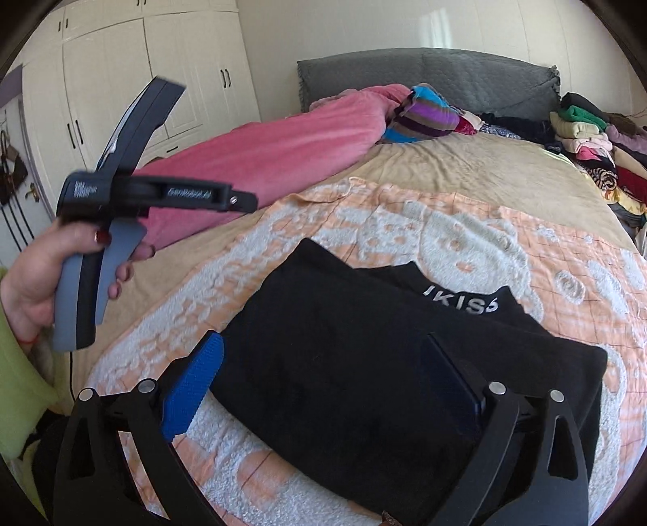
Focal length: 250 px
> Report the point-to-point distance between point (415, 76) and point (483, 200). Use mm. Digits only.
1546
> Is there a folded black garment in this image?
yes
